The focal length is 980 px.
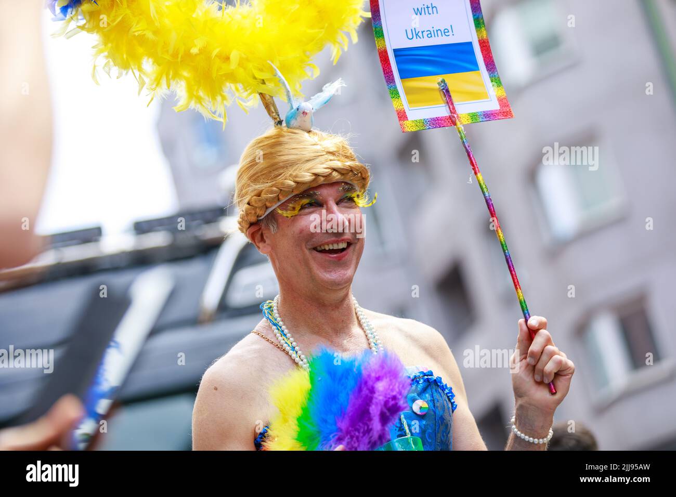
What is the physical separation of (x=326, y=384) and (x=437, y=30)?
1.01 m

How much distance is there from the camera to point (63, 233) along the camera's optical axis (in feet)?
24.4

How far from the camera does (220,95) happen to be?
8.77ft

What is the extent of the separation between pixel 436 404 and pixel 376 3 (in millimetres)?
1072

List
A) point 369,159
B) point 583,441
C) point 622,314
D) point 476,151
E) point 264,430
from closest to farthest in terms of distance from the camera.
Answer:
point 264,430
point 583,441
point 622,314
point 476,151
point 369,159

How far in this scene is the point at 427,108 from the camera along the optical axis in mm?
2609

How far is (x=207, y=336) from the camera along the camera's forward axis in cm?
679

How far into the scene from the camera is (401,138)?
55.6ft

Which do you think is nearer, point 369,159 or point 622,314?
point 622,314

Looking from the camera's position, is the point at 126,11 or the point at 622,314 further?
the point at 622,314

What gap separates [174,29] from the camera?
253 centimetres

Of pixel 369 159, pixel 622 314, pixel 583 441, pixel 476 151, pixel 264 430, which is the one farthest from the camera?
pixel 369 159

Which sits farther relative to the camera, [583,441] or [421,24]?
[583,441]

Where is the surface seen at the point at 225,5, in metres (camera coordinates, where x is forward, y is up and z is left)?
(2.65, 0.65, 0.30)

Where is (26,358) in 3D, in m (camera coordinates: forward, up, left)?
(6.82, -0.77, 2.16)

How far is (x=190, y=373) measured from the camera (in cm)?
651

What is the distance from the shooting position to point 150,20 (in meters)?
2.49

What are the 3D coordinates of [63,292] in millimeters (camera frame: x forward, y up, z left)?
(7262, -324, 2028)

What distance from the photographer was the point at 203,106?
269cm

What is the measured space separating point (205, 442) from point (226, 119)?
904mm

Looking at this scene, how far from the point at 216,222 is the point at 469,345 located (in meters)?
8.29

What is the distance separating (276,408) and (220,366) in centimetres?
19

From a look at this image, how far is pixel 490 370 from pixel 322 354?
39.6ft
